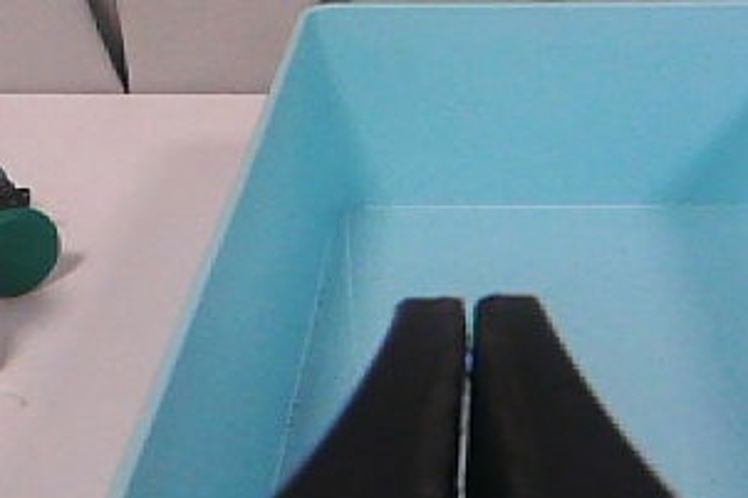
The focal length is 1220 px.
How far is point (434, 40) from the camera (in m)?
0.535
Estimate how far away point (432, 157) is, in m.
0.559
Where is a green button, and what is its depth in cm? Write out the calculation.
Position in the image: (13, 249)
Edges: (12, 209), (12, 293)
Apparent span = 293 − 209 = 84 px
True span ≈ 3.6 cm
Distance from the camera = focal length × true span ÷ apparent span = 1220 × 3.6 ÷ 84 = 52.3 cm
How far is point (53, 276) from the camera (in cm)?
52.9
